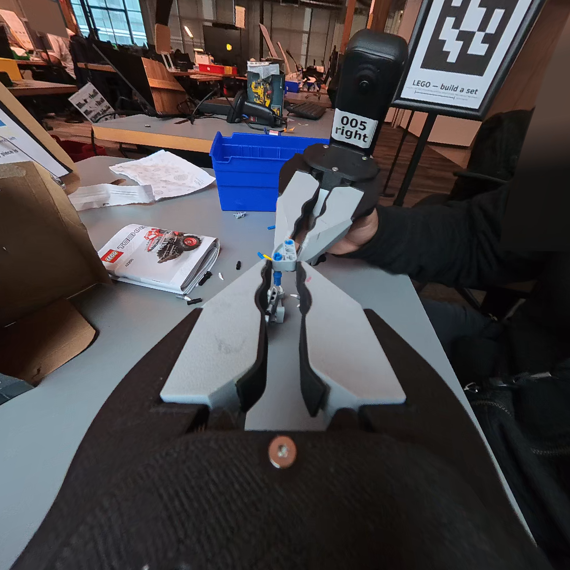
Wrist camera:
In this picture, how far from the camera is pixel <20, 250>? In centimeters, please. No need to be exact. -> Approximately 22 centimeters
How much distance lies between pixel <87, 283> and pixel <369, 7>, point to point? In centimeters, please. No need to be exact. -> Approximately 757 centimeters
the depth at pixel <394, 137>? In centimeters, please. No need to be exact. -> Approximately 470 centimeters
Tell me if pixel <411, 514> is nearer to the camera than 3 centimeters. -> No
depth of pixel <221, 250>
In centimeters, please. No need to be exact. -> Approximately 37 centimeters
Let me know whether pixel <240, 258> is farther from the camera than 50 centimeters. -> No
